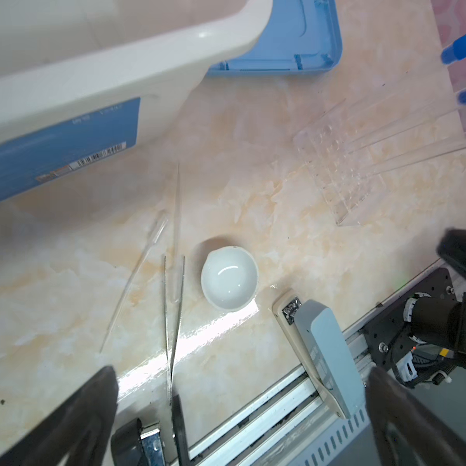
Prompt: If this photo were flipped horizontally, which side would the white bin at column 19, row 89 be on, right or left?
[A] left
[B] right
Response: [B] right

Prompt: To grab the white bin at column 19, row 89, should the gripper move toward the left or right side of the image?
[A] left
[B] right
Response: [A] left

